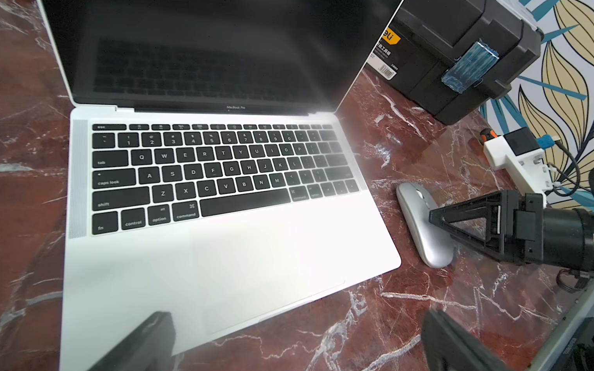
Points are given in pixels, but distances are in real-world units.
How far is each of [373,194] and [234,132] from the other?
0.643 ft

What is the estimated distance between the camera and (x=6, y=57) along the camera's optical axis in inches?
9.41

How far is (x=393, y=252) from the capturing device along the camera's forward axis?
1.019ft

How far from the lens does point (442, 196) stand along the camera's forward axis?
16.32 inches

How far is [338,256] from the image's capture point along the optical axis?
0.917 feet

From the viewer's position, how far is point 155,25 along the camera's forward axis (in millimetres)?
205

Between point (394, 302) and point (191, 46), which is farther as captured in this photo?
point (394, 302)

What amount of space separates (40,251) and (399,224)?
0.36 meters

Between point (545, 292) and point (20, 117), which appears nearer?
point (20, 117)

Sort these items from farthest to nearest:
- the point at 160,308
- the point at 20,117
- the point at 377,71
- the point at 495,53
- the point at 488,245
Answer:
1. the point at 377,71
2. the point at 495,53
3. the point at 488,245
4. the point at 20,117
5. the point at 160,308

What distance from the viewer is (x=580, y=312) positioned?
0.42 metres

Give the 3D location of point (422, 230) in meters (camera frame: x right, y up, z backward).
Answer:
(0.160, -0.053, -0.337)

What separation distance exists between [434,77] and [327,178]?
302 millimetres

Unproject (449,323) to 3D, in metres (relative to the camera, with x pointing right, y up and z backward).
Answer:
(0.048, -0.040, -0.084)

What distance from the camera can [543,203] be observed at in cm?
25.9

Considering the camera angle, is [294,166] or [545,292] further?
[545,292]

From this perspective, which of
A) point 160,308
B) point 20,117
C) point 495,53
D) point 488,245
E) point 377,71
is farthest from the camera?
point 377,71

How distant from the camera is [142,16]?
0.643ft

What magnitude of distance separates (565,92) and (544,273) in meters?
0.37

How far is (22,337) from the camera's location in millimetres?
169

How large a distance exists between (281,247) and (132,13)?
0.22m

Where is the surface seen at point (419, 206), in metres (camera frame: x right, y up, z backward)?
(0.163, -0.026, -0.351)

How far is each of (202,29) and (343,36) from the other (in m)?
0.15
